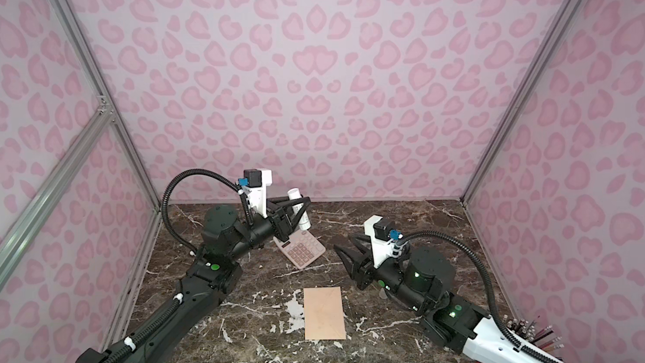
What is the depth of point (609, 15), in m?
0.707
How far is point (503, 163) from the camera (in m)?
1.066
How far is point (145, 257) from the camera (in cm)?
110.5
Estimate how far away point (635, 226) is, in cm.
66.4
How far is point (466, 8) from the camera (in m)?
0.798
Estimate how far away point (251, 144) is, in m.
1.083
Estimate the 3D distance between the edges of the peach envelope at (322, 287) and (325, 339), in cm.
15.2
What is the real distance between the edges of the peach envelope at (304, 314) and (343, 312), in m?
0.112
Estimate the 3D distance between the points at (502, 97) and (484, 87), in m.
0.074
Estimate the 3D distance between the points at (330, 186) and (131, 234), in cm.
73.0
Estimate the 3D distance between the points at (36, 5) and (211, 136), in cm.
49.2
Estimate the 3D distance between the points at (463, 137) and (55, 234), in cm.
120.5
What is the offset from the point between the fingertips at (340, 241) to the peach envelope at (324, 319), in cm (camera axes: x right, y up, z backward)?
-1.0, -23.1, -24.0
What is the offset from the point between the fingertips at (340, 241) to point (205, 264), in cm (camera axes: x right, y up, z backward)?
-25.8, -3.7, 9.7
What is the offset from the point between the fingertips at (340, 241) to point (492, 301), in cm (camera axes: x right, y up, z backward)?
19.0, -7.7, 21.8
